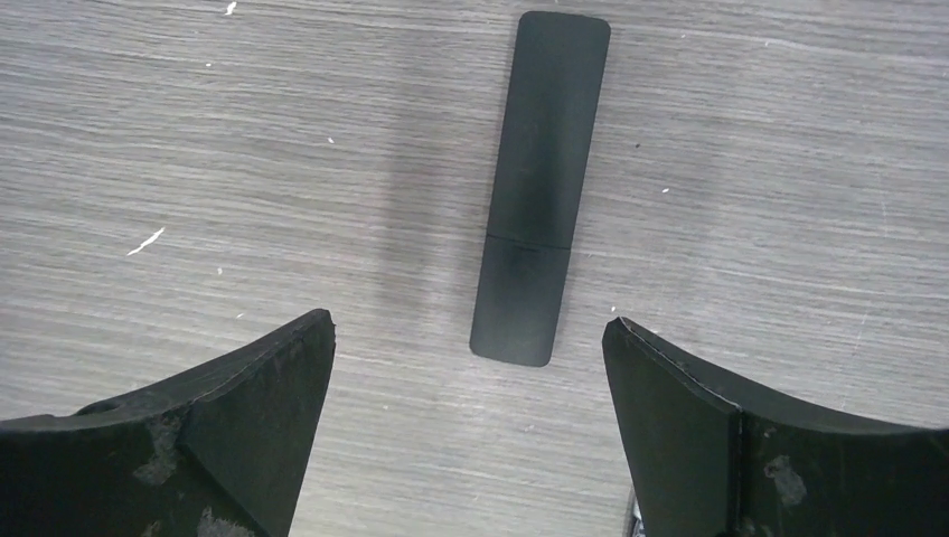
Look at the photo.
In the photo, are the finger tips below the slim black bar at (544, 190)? Yes.
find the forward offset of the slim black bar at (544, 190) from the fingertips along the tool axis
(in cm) About 8 centimetres, forward only.
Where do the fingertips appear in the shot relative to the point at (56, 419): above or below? In the shot, the fingertips are above the point at (56, 419).
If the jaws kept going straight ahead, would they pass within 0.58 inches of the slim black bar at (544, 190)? No.
